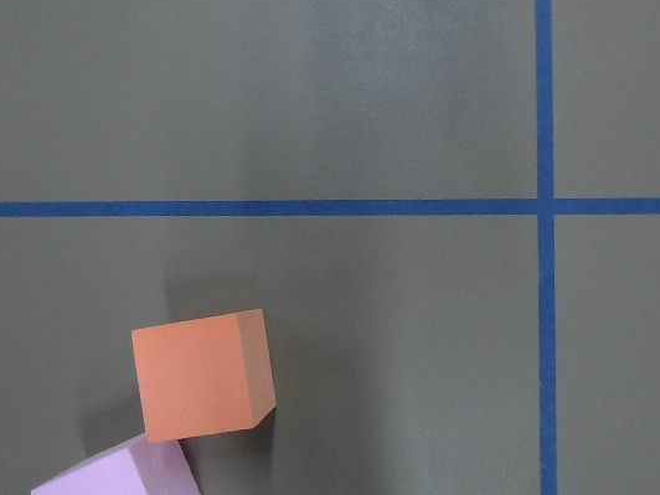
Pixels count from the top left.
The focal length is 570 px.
Report the depth value at pixel (303, 173). In centimeters, please.
=> 37.2
Camera distance of pixel (30, 273)? In centimeters, please.
=> 38.8
What's the depth to pixel (82, 161)? In centimeters, please.
=> 38.8
Between pixel (245, 341) and pixel (30, 273), how far is it? In centimeters, please.
=> 17.4
Which is nearer in depth, pixel (245, 341) or pixel (246, 86)?
=> pixel (245, 341)
Report the depth value at pixel (410, 413). In centimeters, please.
=> 35.6
Where along the depth axis is pixel (336, 175), counting from the camera? In centimeters, please.
=> 36.9
